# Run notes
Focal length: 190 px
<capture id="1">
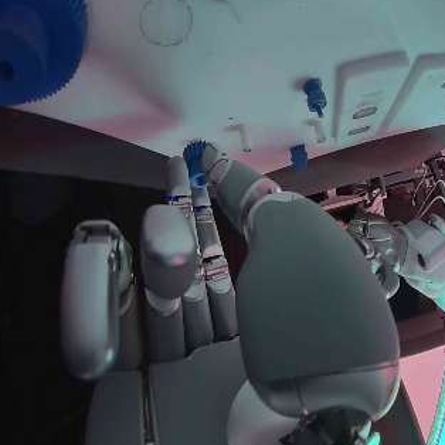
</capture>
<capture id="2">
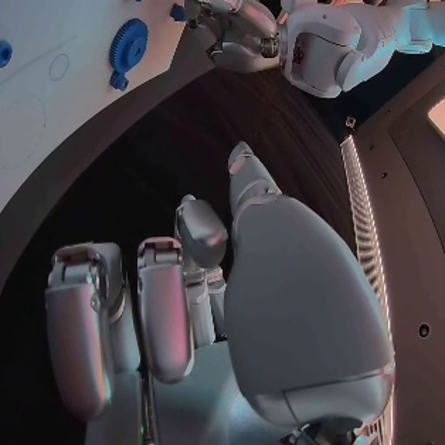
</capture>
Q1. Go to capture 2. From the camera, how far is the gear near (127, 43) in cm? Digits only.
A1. 18.1

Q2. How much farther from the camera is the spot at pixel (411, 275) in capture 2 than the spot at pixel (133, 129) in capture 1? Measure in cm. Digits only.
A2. 78.2

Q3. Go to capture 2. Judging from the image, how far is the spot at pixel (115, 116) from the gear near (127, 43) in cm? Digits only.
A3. 13.9

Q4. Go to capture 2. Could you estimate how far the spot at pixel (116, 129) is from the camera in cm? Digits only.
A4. 32.6

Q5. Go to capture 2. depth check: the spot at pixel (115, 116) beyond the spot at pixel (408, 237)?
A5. no

